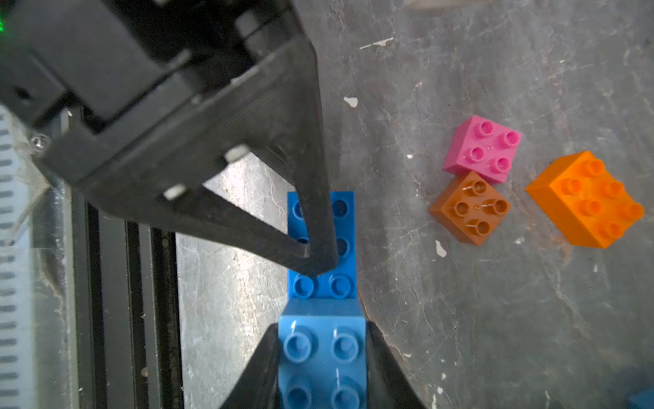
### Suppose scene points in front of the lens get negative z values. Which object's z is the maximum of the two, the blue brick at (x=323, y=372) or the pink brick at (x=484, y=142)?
The blue brick.

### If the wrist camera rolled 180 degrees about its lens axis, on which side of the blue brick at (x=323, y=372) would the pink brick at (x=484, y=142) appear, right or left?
Left.

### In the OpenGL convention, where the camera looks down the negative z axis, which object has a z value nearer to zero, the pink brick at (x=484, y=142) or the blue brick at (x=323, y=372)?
The blue brick.

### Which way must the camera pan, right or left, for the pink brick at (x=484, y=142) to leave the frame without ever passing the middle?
Left.

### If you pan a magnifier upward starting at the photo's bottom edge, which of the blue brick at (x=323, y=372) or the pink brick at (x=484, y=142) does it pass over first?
The blue brick.

